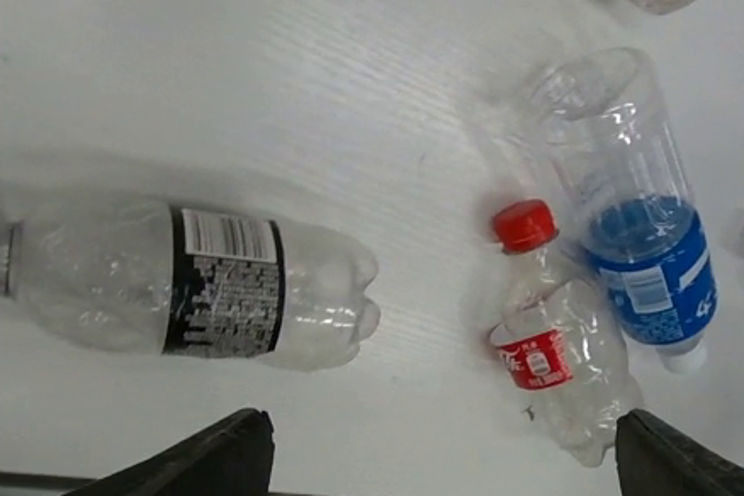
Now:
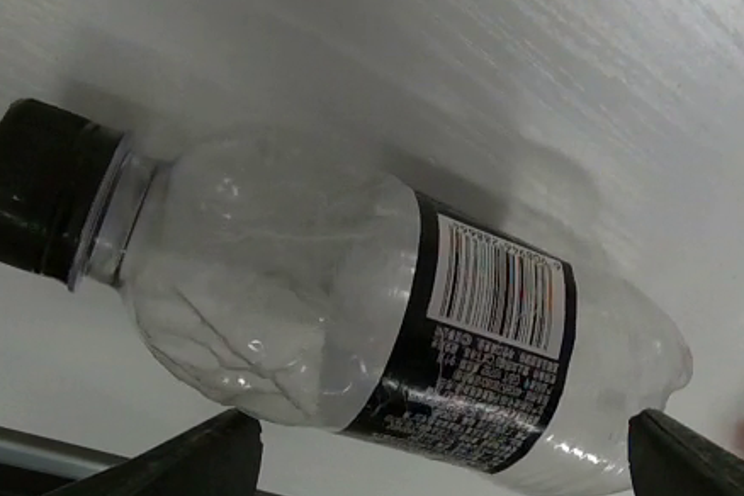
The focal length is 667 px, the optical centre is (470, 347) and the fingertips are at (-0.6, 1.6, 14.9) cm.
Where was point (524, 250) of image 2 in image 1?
[240, 216]
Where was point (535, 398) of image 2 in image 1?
[270, 285]
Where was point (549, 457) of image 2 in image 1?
[296, 329]
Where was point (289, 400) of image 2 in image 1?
[127, 323]
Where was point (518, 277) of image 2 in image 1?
[239, 229]
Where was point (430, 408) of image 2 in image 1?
[209, 304]
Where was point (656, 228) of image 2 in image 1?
[343, 203]
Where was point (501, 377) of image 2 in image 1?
[244, 277]
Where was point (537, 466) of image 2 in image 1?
[291, 337]
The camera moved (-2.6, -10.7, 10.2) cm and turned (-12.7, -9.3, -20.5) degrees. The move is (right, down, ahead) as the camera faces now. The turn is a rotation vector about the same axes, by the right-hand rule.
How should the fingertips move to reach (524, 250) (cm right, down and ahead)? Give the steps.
In image 1: (240, 216)
Lens distortion: small
With the camera's turn undone = (240, 216) rotated by (12.7, 9.3, 20.5) degrees = (429, 5)
Disparity in y = 5 - 250 = -245 px
Pixels from centre = 5 - 347 = -342 px
Depth = (focal length * move down - pixels from centre * move ahead) / disparity = (667 * (-10.7) - (-342) * 10.2) / (-245) = (-7136.9 - (-3488.4)) / (-245) = -3648.5 / (-245) = 14.9 cm
Right of the camera = (x - centre x) * depth / focal length = (524 - 470) * 14.9 / 667 = 1.2 cm
Down from the camera = (y - centre y) * depth / focal length = (250 - 347) * 14.9 / 667 = -2.2 cm
From the fingertips = (right, down, depth) - fingertips = (1.2, -2.2, 14.9) - (-0.6, 1.6, 14.9) = (1.8, -3.8, 0.0) cm
Is that point where the fingertips would close? no
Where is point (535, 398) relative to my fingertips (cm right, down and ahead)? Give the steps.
In image 1: (270, 285)
Lens distortion: small
With the camera's turn undone = (270, 285) rotated by (12.7, 9.3, 20.5) degrees = (435, 88)
Disparity in y = 88 - 398 = -310 px
Pixels from centre = 88 - 347 = -259 px
Depth = (focal length * move down - pixels from centre * move ahead) / disparity = (667 * (-10.7) - (-259) * 10.2) / (-310) = (-7136.9 - (-2641.8)) / (-310) = -4495.1 / (-310) = 14.5 cm
Right of the camera = (x - centre x) * depth / focal length = (535 - 470) * 14.5 / 667 = 1.4 cm
Down from the camera = (y - centre y) * depth / focal length = (398 - 347) * 14.5 / 667 = 1.1 cm
From the fingertips = (right, down, depth) - fingertips = (1.4, 1.1, 14.5) - (-0.6, 1.6, 14.9) = (2.0, -0.5, -0.4) cm
Is that point where the fingertips would close? maybe
